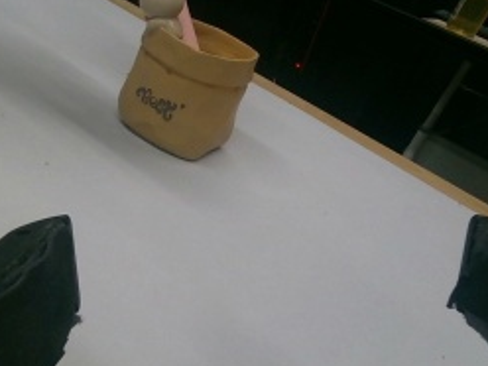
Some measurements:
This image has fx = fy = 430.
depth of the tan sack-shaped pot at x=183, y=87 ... 10.7 in
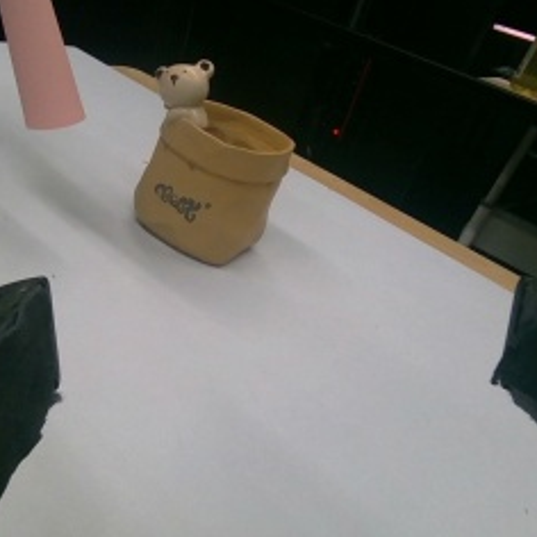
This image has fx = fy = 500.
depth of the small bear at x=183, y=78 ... 10.4 in
